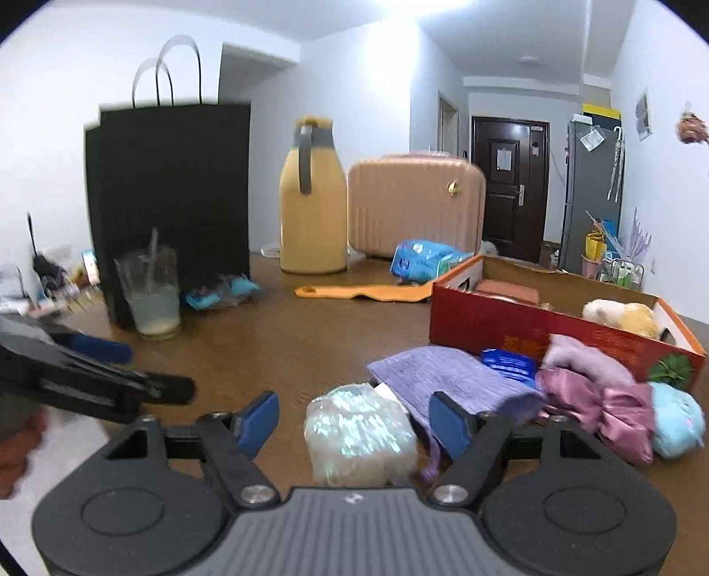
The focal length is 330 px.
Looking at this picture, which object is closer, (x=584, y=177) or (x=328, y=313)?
(x=328, y=313)

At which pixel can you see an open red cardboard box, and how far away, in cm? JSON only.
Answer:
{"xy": [554, 328], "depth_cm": 28.1}

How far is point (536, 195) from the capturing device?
3.85 metres

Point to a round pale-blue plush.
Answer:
[676,419]

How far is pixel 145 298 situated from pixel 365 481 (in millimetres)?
336

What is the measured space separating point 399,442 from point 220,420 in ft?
0.32

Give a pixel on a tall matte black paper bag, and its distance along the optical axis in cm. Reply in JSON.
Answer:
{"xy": [173, 195], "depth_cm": 39.5}

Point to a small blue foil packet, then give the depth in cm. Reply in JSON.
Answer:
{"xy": [510, 361], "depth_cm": 27.8}

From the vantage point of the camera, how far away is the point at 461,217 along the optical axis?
0.62m

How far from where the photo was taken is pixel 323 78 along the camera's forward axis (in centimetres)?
270.1

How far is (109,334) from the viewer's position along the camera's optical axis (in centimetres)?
37.0

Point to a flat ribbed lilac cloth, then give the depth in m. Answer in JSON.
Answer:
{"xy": [448, 377], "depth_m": 0.226}

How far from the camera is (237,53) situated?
2330 mm

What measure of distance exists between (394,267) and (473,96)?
4713mm

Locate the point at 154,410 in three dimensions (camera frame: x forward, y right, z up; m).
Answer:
(0.240, -0.175, -0.079)

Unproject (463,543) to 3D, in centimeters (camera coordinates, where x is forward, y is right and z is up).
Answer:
(4.0, 1.7, -3.5)

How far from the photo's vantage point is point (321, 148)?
21.79 inches

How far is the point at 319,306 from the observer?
474 mm

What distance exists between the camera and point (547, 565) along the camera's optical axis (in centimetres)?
3.2

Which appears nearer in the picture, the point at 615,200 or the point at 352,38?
the point at 615,200

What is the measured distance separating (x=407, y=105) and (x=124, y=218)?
2820mm
